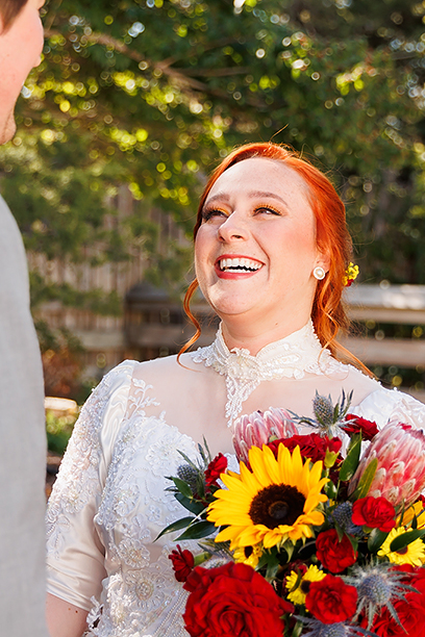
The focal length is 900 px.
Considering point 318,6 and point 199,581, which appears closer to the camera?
point 199,581

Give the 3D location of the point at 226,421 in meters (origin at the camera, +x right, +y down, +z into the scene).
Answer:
(0.03, 0.23, 1.98)

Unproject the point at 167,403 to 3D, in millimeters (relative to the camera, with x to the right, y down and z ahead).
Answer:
(-104, 194, 2039)

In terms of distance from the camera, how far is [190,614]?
1197 millimetres

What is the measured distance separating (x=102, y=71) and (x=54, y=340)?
2446 mm

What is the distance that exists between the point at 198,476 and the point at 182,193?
685cm

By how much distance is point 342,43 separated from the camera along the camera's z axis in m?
6.86

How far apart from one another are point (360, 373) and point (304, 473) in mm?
974

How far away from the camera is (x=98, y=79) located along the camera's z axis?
21.7ft

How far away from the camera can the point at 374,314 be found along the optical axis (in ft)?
30.6

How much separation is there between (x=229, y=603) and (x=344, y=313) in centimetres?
126

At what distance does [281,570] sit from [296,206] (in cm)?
104

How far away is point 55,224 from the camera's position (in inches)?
255

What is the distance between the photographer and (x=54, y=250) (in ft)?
22.2

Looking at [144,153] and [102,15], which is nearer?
[102,15]

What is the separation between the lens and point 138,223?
7.63 m

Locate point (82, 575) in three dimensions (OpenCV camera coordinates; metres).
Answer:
(-0.29, 0.57, 1.97)

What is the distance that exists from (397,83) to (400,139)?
3715 mm

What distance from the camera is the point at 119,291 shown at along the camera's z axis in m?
11.1

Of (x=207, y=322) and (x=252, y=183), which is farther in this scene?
(x=207, y=322)

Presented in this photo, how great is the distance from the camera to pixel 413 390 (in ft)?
32.9

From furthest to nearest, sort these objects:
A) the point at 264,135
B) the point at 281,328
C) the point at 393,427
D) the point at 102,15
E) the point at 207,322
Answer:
the point at 264,135 > the point at 102,15 > the point at 207,322 > the point at 281,328 > the point at 393,427

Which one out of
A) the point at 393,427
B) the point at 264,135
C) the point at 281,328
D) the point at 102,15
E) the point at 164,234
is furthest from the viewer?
the point at 164,234
